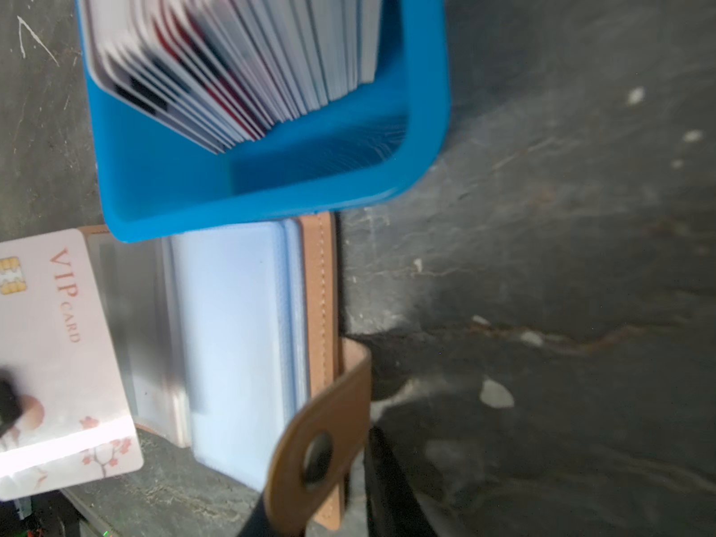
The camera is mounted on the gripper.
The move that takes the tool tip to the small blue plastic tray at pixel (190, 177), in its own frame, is 5.3 cm to the left, 6.8 cm up and 4.4 cm forward.
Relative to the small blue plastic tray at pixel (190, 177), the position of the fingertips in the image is lower.
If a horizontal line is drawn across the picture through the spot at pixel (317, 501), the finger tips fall above it.
